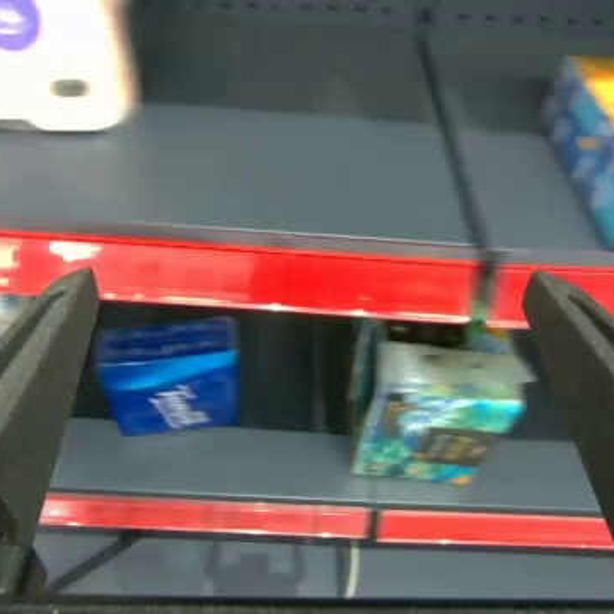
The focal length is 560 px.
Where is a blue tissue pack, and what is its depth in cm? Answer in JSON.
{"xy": [169, 379], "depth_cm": 62.3}
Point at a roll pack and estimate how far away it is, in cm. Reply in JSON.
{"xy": [4, 58], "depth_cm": 35.6}
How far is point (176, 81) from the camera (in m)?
0.449
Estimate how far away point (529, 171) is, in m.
0.392
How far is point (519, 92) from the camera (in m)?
0.461
